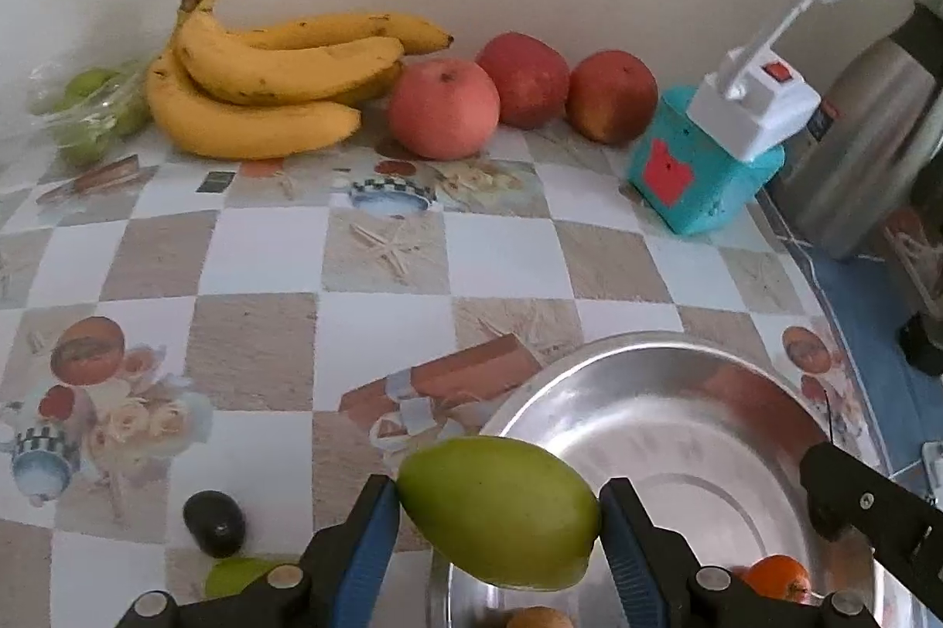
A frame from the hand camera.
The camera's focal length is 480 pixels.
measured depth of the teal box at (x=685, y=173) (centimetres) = 27.6
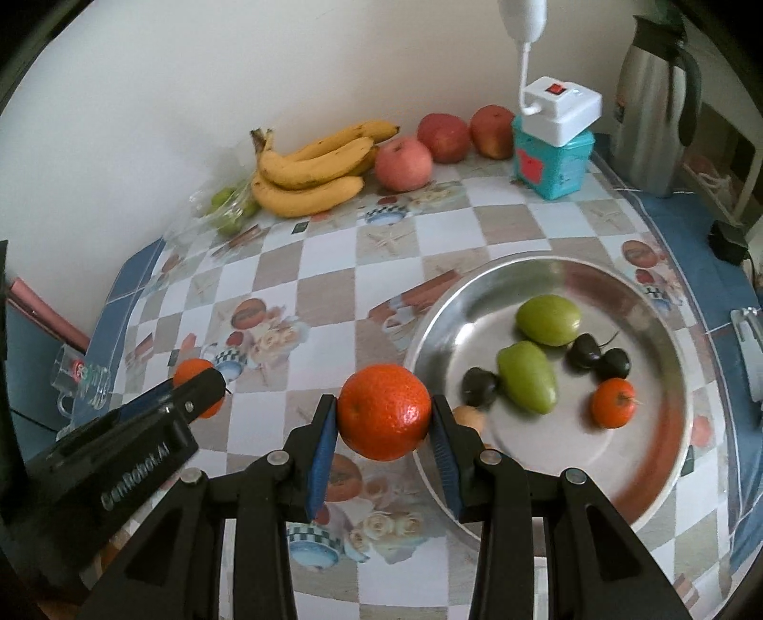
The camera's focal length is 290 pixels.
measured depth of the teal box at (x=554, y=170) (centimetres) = 23.8
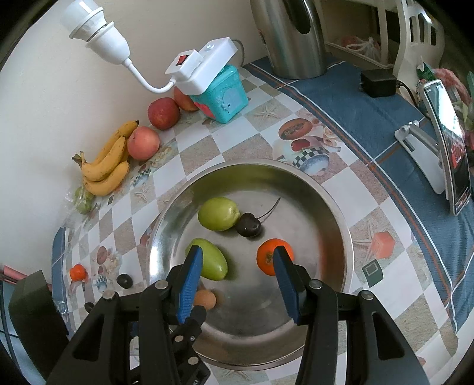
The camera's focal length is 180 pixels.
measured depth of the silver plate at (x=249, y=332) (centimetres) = 16.2
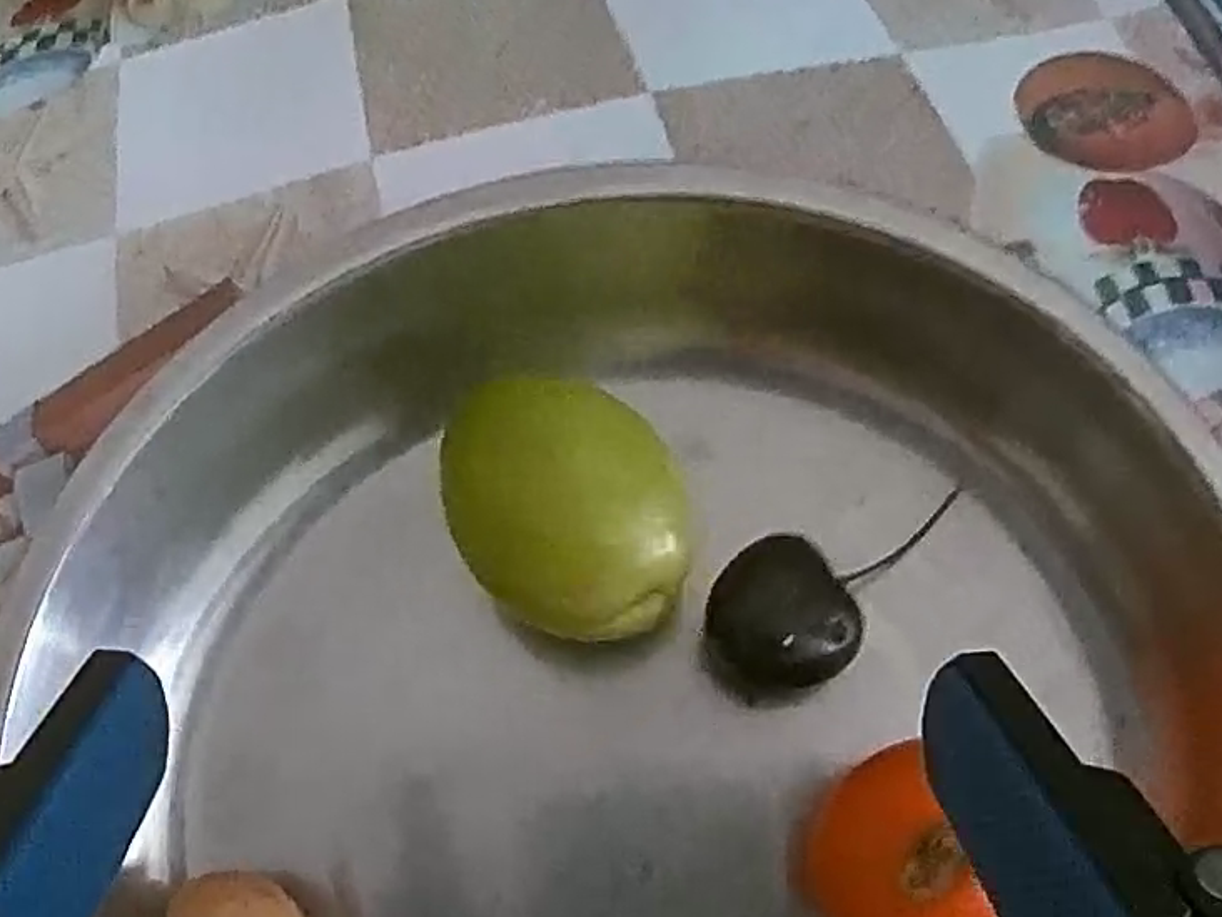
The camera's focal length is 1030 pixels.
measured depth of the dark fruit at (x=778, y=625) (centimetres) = 16.1
